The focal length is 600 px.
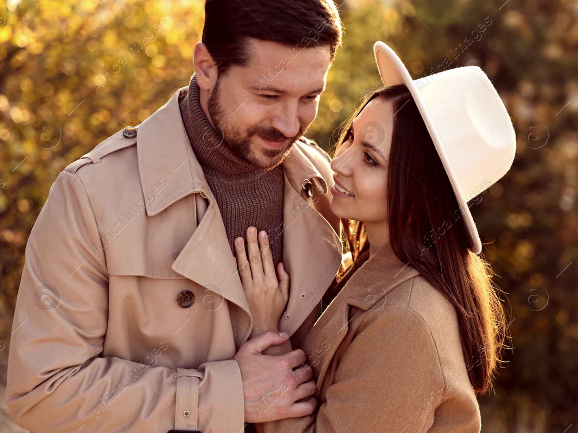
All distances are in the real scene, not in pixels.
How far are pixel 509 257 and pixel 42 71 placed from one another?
17.2 feet

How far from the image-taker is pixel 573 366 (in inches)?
249

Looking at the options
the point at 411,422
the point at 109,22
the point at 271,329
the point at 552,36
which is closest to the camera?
the point at 411,422

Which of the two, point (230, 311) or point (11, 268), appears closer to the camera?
point (230, 311)

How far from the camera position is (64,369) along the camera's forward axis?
6.65 feet

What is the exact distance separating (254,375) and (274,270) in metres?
0.48

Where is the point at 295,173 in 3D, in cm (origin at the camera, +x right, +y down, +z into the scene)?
(3, -19, 265)

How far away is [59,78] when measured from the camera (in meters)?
5.01

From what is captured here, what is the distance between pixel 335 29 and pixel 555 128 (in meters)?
5.16

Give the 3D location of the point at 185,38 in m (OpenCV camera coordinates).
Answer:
(-0.94, -1.62, 5.41)

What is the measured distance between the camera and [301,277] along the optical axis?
2482mm

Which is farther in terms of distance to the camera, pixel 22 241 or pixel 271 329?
pixel 22 241

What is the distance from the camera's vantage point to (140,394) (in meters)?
2.06

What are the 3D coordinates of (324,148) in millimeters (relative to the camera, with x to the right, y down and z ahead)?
(361, -689, 6010)

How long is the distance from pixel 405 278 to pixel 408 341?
277mm

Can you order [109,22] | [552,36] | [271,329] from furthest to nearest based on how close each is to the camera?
[552,36] → [109,22] → [271,329]

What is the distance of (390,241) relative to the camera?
2.40 metres

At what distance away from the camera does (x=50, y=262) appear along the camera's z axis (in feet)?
6.66

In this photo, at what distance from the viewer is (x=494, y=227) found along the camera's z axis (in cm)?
659

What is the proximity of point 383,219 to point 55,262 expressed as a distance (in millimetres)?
1285

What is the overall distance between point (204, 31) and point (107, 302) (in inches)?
45.6

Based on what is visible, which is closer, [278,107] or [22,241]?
[278,107]

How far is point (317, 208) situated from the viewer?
112 inches
